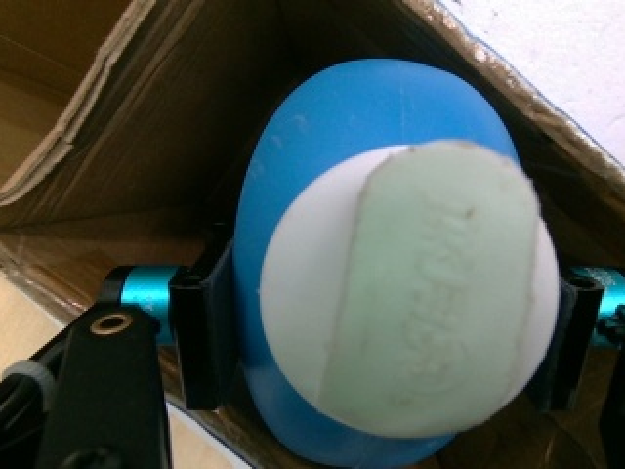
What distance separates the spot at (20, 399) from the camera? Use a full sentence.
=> Looking through the camera, the spot at (20, 399) is about 65mm away.
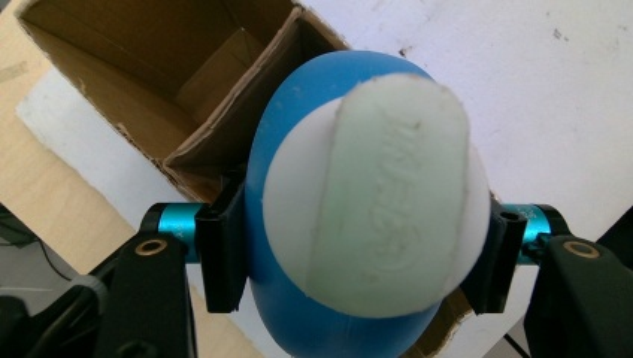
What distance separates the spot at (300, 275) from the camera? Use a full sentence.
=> Looking through the camera, the spot at (300, 275) is about 64mm away.
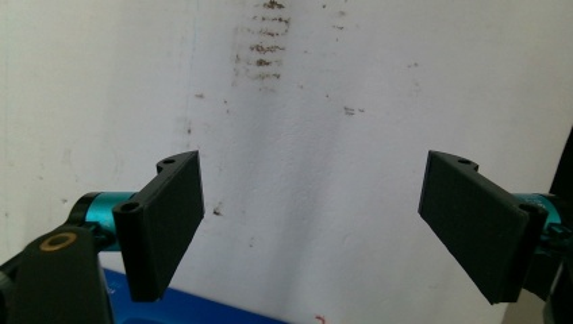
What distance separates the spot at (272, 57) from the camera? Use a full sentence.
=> Looking through the camera, the spot at (272, 57) is about 239mm away.
